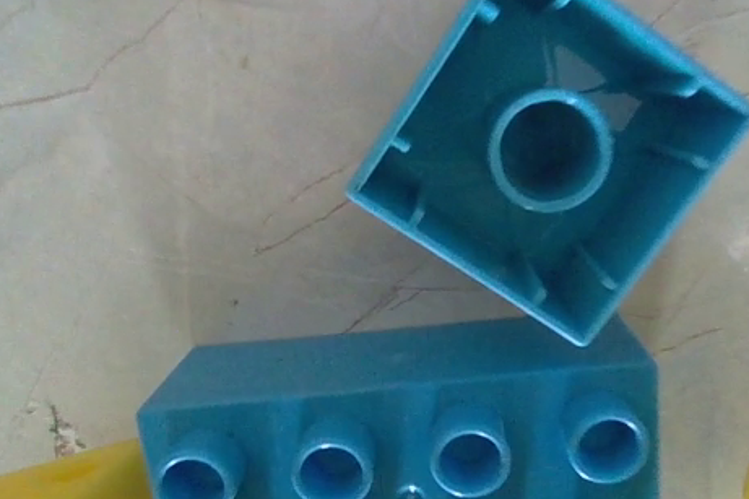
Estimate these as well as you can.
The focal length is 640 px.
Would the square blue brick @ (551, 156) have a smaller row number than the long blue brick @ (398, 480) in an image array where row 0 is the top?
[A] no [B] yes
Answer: B
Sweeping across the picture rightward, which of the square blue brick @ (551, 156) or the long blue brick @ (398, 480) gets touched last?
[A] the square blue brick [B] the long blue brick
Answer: A
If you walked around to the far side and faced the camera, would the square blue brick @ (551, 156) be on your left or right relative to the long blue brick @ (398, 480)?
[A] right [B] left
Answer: B
